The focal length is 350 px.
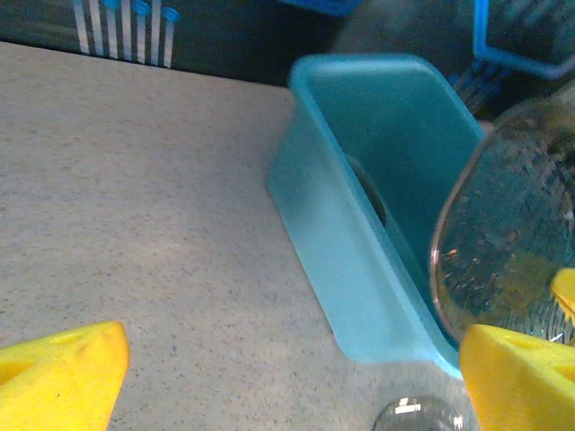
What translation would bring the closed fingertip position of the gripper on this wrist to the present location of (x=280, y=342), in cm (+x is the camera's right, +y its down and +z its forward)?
(-0.9, 11.3, 31.0)

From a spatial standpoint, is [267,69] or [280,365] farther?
[267,69]

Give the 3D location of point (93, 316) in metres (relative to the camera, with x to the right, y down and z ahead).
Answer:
(-0.195, 0.103, 0.350)

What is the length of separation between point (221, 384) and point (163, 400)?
0.190 feet

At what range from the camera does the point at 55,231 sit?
0.373 m

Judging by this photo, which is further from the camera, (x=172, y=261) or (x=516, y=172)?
(x=172, y=261)

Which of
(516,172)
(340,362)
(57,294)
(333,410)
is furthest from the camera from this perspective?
(340,362)

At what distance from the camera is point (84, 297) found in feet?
1.163

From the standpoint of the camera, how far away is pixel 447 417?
0.428 metres

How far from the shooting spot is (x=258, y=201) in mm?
478

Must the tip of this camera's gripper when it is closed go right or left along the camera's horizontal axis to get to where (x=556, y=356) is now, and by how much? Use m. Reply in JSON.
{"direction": "right", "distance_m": 0.054}

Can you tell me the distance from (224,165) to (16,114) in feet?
0.831

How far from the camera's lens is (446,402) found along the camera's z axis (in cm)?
43.9

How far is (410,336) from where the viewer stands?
0.295 metres

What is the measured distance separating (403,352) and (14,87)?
54.0 centimetres

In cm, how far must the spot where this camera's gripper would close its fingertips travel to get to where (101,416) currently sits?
4.9

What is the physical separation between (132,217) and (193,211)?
71 mm

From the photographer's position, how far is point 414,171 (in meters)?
0.492

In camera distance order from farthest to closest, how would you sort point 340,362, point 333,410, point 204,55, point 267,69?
point 267,69 > point 204,55 > point 340,362 > point 333,410

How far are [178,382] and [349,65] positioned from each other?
0.384 metres

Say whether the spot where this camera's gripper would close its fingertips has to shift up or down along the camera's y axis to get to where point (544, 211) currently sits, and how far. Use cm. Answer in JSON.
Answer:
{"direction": "up", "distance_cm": 3.7}

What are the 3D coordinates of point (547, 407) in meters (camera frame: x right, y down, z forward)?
(0.047, 0.035, 0.063)

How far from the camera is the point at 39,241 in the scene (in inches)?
14.27

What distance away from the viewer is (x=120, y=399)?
0.327m

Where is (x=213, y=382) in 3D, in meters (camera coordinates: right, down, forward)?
(-0.077, 0.174, 0.360)

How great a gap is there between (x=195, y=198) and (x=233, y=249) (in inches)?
3.22

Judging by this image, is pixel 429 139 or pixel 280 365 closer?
pixel 280 365
